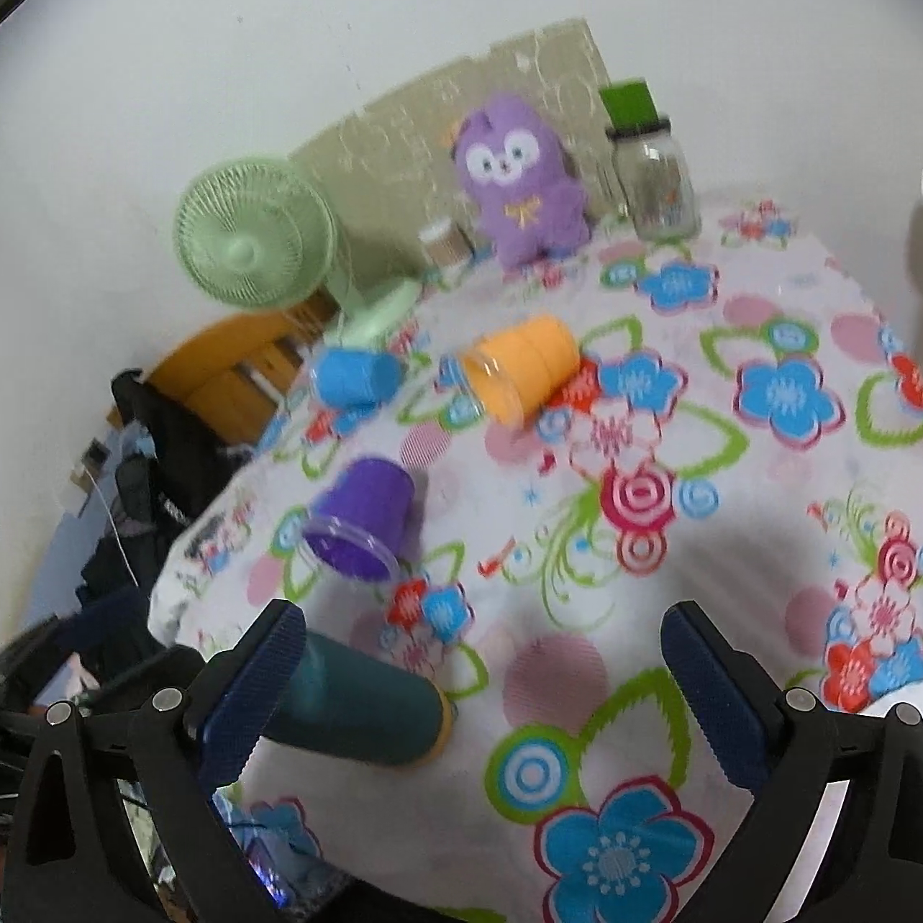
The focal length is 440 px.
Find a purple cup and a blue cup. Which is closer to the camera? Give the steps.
Purple cup: at (355, 528), depth ≈ 26.2 cm
Blue cup: at (347, 375), depth ≈ 42.5 cm
Depths: 26.2 < 42.5
Answer: purple cup
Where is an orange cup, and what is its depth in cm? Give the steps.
Pixel: (515, 369)
Opposite edges: (501, 332), (546, 399)
Apparent size = √((546 − 501)² + (399 − 332)²) = 81 px
Physical size ≈ 5.9 cm
Distance = focal length × physical size / apparent size = 440 × 5.9 / 81 = 32.0 cm
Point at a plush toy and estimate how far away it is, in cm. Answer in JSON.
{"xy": [511, 165], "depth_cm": 41.9}
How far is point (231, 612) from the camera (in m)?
0.375
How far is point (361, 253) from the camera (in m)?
0.630
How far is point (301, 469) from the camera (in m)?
0.460
